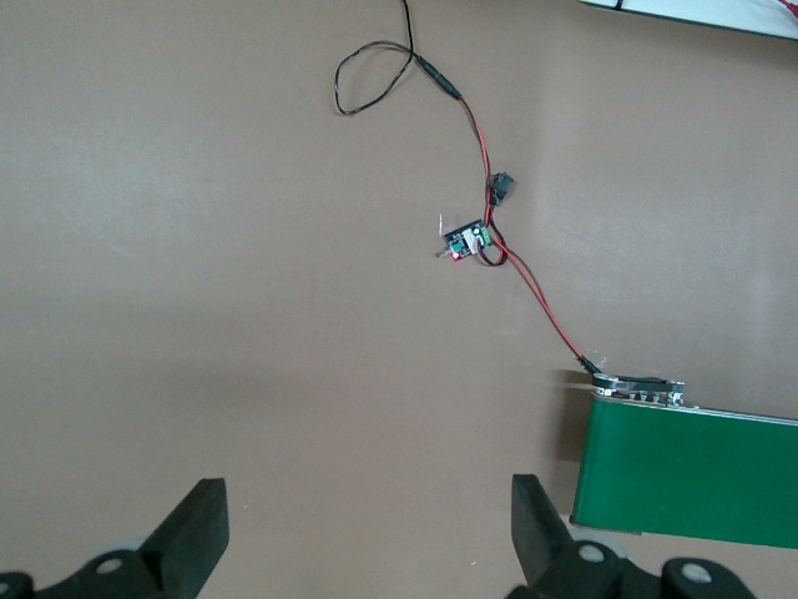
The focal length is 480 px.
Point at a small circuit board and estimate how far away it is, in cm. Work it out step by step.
Position in the image: (464, 242)
Edge pixels: (439, 253), (488, 232)
Size in the image = sqrt((488 - 439)^2 + (253 - 232)^2) = 53 px
True size: about 6.3 cm
Distance = focal length * true size / size in the image = 480 * 6.3 / 53 = 57.1 cm
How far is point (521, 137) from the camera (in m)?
0.584
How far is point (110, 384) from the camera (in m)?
0.596
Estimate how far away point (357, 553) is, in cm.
62.4
